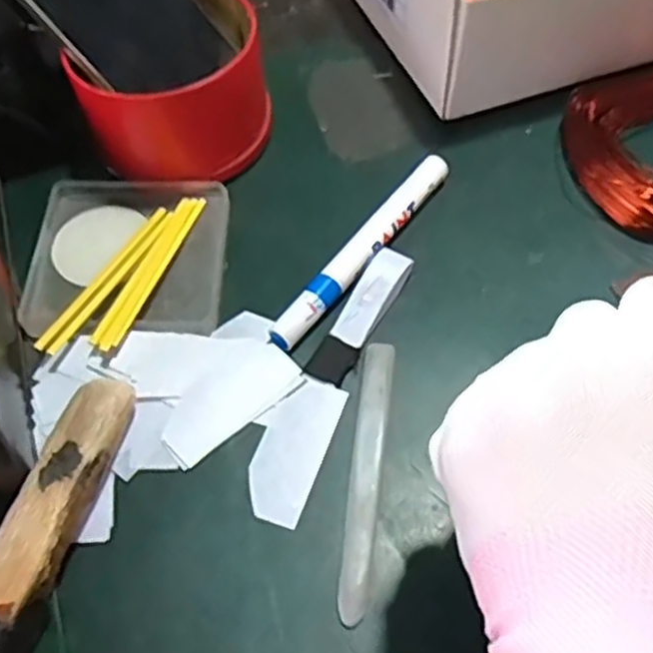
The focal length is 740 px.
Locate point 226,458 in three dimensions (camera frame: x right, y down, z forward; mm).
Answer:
(-46, 60, 338)

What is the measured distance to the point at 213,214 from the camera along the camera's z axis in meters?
0.417

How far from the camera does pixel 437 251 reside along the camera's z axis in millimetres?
394

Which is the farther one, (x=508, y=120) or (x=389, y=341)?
(x=508, y=120)

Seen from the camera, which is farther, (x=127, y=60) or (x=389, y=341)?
(x=127, y=60)

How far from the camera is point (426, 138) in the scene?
17.55 inches

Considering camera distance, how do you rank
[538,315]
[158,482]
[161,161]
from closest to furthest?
1. [158,482]
2. [538,315]
3. [161,161]

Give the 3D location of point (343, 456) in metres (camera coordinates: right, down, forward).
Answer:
(0.008, 0.059, 0.334)

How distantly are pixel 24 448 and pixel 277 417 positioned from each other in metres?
0.114

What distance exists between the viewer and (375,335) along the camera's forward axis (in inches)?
14.37

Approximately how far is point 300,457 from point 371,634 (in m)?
0.084

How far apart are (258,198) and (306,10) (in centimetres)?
17.7

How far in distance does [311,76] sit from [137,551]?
305 mm

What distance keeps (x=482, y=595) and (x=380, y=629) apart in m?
0.092

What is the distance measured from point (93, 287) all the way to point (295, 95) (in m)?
0.175

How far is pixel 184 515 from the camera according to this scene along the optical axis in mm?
323

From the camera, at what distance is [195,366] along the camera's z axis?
1.183ft

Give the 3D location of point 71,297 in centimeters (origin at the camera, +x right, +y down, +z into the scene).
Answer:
(-13.2, -1.5, 38.9)

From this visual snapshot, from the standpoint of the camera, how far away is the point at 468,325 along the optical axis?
370 millimetres

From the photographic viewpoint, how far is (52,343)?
0.355m

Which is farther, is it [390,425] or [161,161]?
[161,161]

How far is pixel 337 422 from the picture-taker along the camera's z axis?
345mm

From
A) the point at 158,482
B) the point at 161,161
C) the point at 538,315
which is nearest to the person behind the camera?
the point at 158,482
